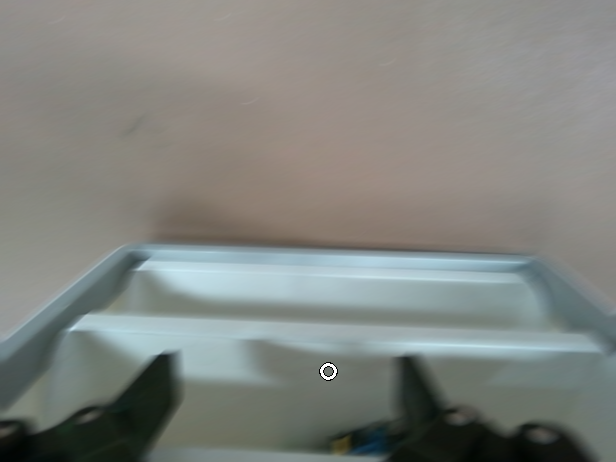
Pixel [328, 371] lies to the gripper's right.
